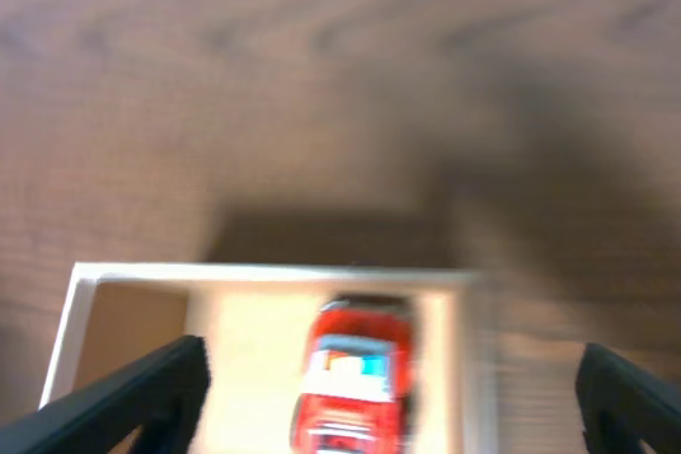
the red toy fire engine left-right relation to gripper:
left
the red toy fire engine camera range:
195 mm
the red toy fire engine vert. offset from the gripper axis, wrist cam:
down 87 mm
